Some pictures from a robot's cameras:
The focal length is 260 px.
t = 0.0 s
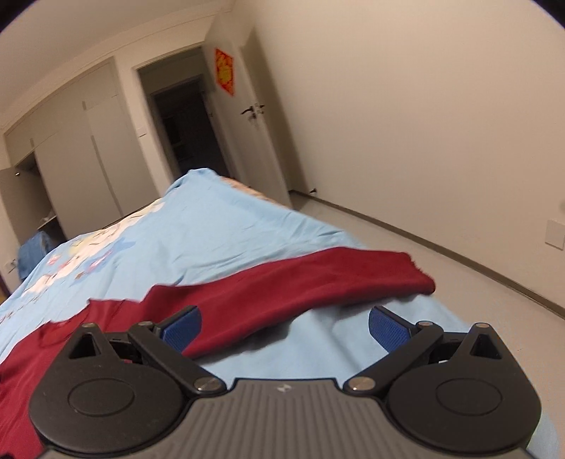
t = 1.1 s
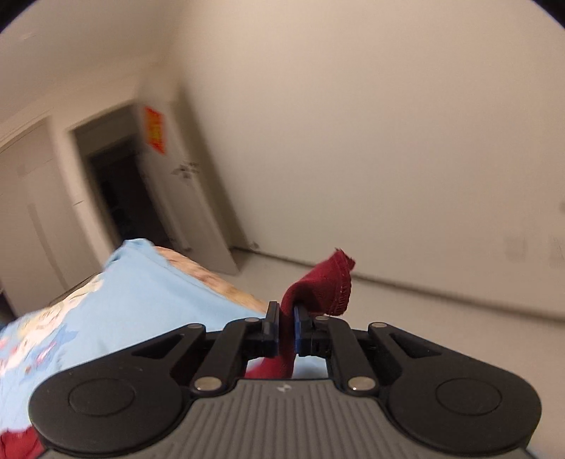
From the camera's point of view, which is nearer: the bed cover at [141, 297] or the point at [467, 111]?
the bed cover at [141, 297]

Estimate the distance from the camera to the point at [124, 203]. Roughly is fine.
3.5 m

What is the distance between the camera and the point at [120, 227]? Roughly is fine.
3.4 m

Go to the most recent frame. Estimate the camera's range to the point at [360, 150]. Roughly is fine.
1.1 m

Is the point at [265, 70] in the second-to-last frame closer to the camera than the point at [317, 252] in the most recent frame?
no

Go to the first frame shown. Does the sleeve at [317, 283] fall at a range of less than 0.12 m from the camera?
no

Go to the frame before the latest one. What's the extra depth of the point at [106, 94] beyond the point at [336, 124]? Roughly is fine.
0.3 m

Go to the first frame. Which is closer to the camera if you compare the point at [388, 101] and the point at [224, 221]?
the point at [224, 221]

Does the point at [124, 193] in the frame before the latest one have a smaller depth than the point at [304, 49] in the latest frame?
no

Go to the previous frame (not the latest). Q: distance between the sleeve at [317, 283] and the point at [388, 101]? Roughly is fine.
1.3 m

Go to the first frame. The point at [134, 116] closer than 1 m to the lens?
no

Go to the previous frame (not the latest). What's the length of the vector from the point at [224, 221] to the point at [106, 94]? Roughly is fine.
2.9 m

